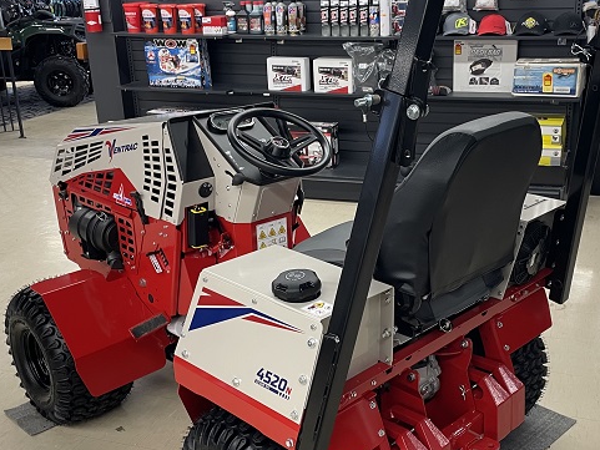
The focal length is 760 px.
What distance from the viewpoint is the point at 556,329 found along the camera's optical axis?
3502 mm

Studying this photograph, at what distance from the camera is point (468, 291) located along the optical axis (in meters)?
2.08

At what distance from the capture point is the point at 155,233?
273 centimetres

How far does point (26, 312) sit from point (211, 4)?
373 cm

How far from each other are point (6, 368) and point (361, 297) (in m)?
2.29

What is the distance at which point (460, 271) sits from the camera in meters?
1.97

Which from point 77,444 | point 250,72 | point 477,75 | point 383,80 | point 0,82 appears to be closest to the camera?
point 383,80

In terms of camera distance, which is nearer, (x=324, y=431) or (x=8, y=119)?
(x=324, y=431)

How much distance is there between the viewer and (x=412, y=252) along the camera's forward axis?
185 cm

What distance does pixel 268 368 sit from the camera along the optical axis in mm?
1874

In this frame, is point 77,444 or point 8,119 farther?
point 8,119

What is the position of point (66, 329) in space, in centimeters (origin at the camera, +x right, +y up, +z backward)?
(-83, -37, -274)

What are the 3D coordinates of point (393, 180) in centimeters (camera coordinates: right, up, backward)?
(20, 9, -158)

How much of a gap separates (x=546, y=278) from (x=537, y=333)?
0.68ft

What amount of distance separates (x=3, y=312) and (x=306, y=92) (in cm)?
269

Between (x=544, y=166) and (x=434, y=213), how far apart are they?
3713 mm

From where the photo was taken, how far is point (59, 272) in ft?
14.6

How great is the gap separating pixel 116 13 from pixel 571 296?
4270 millimetres

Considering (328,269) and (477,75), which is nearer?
(328,269)

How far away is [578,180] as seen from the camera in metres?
2.30

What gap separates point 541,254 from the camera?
241 cm

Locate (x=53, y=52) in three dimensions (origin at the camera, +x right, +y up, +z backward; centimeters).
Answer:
(-315, 220, -991)

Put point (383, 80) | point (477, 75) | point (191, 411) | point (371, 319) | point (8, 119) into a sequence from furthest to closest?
point (8, 119), point (477, 75), point (191, 411), point (371, 319), point (383, 80)
